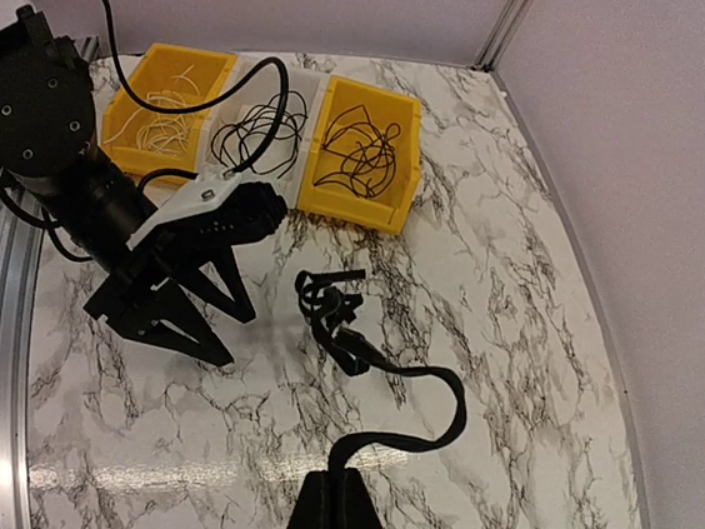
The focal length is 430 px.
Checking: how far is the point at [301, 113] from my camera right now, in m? 0.555 meters
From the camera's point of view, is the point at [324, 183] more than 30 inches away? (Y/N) N
